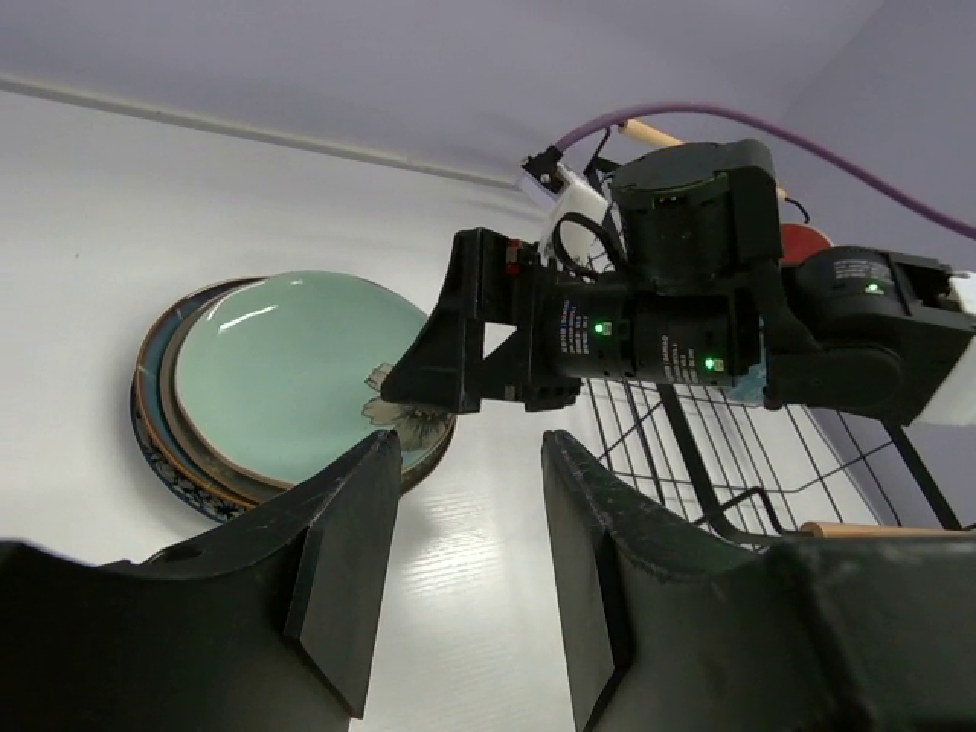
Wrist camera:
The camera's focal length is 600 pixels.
How far should the hand move laterally to line up with the plate seen at x=282, y=366 (metres)? Just the number. Positive means left.
0.149
Going 0.1 meters along the direction the fingers point: short of the plate seen at x=282, y=366 still?
Yes
